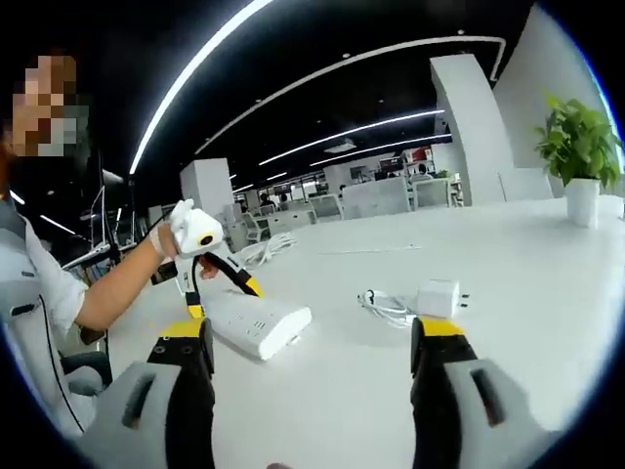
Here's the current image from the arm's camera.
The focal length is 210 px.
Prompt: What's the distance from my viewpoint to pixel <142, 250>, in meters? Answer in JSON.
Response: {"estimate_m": 0.282}

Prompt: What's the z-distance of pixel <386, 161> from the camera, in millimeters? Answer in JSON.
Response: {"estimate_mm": 4741}

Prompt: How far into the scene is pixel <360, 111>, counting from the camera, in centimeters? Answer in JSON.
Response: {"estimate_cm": 373.0}

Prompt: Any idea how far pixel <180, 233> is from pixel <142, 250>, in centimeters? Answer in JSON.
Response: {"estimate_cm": 12.0}

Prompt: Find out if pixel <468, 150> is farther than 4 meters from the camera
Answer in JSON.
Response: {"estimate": false}

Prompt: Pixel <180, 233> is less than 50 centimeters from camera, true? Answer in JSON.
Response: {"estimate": true}

